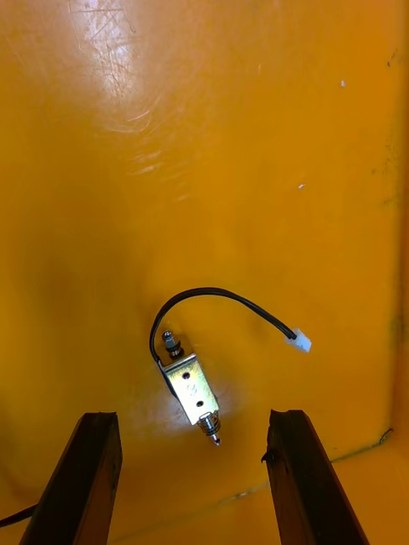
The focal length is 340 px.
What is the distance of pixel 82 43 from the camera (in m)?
0.10

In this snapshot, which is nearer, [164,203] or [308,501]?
[308,501]

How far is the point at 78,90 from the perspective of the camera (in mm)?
103

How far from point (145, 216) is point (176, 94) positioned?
1.66 inches

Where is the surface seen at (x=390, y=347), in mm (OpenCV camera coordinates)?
(100, 43, 171)

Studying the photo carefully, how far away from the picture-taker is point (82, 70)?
0.10 m

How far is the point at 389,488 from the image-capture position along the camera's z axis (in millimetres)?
171

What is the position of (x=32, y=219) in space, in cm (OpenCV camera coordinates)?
(-5.4, -1.5, 11.1)

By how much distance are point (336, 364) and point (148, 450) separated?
0.326 feet

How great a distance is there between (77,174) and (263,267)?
79 mm

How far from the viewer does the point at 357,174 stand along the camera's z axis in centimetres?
13.6

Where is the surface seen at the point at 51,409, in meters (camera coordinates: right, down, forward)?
(-0.059, 0.059, 0.135)

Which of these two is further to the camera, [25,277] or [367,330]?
[367,330]

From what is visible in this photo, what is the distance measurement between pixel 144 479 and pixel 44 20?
0.18 m

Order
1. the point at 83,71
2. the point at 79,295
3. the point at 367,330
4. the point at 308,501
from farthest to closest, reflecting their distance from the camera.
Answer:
the point at 367,330 > the point at 79,295 > the point at 83,71 > the point at 308,501

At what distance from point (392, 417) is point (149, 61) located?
0.21 metres

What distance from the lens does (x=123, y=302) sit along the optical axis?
12.8 centimetres

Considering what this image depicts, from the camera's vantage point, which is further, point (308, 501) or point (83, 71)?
point (83, 71)

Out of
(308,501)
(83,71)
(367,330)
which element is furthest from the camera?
(367,330)

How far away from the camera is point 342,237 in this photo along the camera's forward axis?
14.4cm

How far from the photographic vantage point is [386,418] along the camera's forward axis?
18.7cm

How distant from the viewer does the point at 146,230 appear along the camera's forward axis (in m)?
0.12
